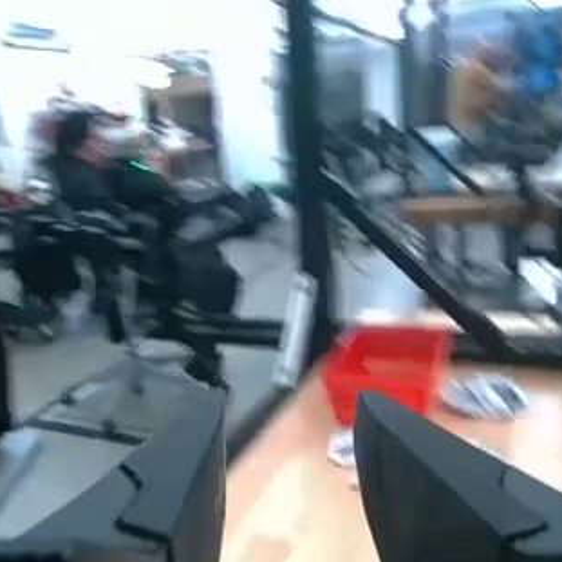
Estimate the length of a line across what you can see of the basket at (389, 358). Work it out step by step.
Actual span ≈ 12.7 cm
Opposite edges: (324, 376), (441, 376)
Span in pixels = 441 - 324 = 117 px
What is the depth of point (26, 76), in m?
3.71
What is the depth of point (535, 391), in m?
0.65
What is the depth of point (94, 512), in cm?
6.2
